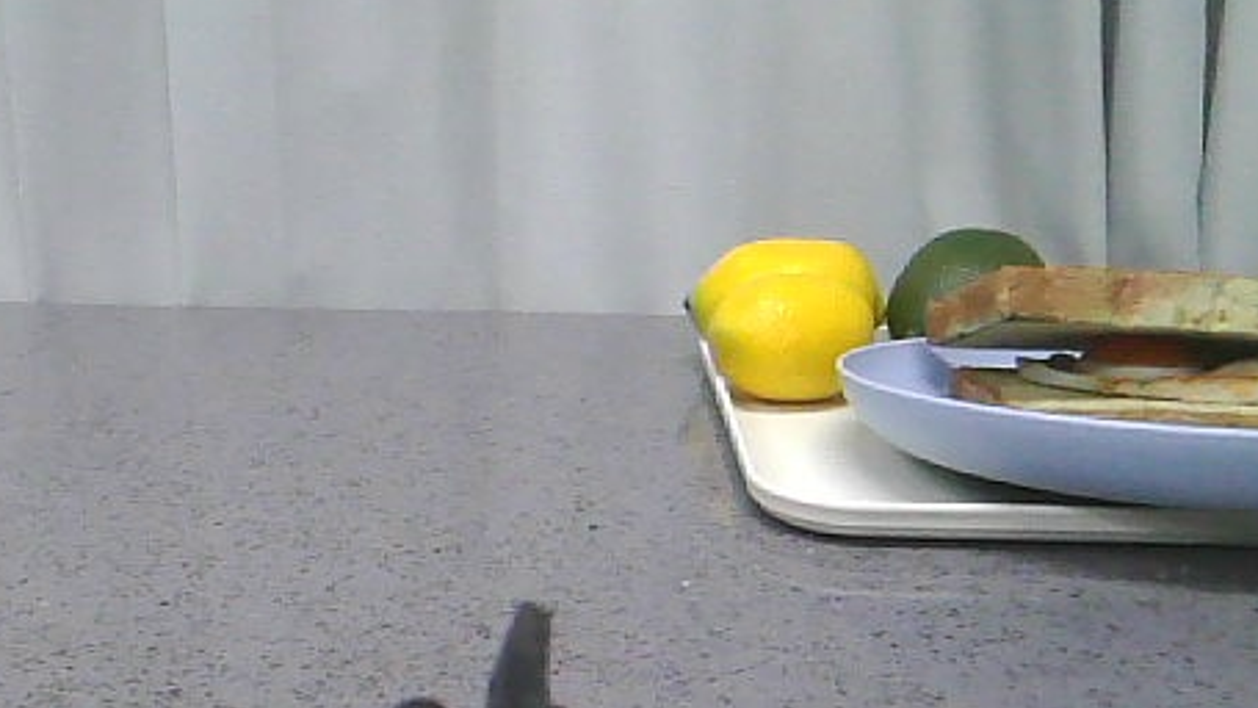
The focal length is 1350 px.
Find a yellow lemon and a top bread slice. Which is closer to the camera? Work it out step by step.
Yellow lemon: at (789, 319), depth ~ 56.9 cm
Top bread slice: at (1154, 308), depth ~ 45.3 cm
Depths: 45.3 < 56.9
Closer to the camera: top bread slice
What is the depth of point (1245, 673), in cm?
36.0
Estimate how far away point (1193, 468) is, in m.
0.401
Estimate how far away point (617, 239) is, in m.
0.772
